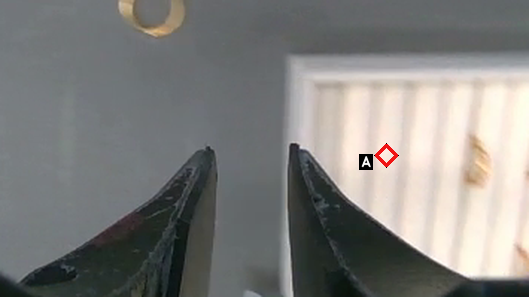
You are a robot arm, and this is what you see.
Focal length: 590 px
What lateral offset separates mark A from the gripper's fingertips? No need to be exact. 6 cm right
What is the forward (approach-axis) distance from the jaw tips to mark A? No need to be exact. 6 cm
